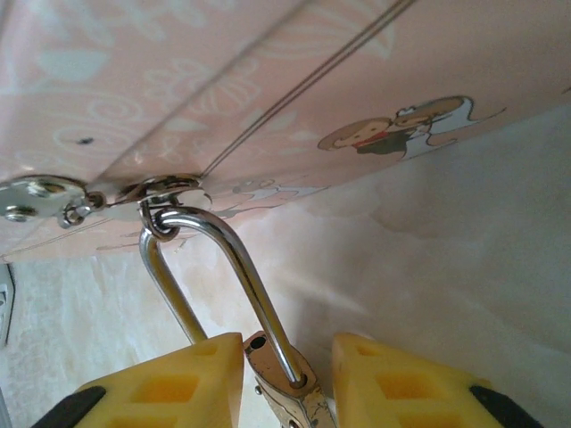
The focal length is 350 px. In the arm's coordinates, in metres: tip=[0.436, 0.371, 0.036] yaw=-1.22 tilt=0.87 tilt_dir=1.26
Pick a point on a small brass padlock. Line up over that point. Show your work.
Small brass padlock: pixel (284, 396)
Spot straight below the gripper: (288, 350)
Offset right in the image ≈ -0.003 m
Offset up in the image ≈ -0.013 m
Image right, in the arm's axes = (cos(yaw), sin(yaw)) = (cos(-1.22), sin(-1.22)) = (0.344, -0.939)
Image up, in the arm's axes = (-sin(yaw), cos(yaw)) = (0.939, 0.344)
Move = offset right × image right + offset up × image up = -0.003 × (0.344, -0.939) + (-0.013) × (0.939, 0.344) = (-0.013, -0.002) m
New position = tip + move = (0.436, 0.371) + (-0.013, -0.002) = (0.423, 0.369) m
Length of the move = √((-0.013)² + (-0.002)²) = 0.013 m
Lined up before the move (within 0.02 m)? 0.013 < 0.02, so yes
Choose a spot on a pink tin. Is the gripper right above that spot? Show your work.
Pink tin: pixel (268, 80)
Spot straight below the gripper: (288, 350)
Offset right in the image ≈ 0.032 m, ignoring height (the point only appears left of the landing spot because of the viewpoint)
Offset up in the image ≈ 0.051 m
Image right, in the arm's axes = (cos(yaw), sin(yaw)) = (cos(-1.22), sin(-1.22)) = (0.344, -0.939)
Image up, in the arm's axes = (-sin(yaw), cos(yaw)) = (0.939, 0.344)
Move = offset right × image right + offset up × image up = 0.032 × (0.344, -0.939) + 0.051 × (0.939, 0.344) = (0.059, -0.013) m
New position = tip + move = (0.436, 0.371) + (0.059, -0.013) = (0.495, 0.358) m
Length of the move = √(0.059² + (-0.013)²) = 0.060 m
Lined up (within 0.02 m)? 0.060 ≥ 0.02, so no
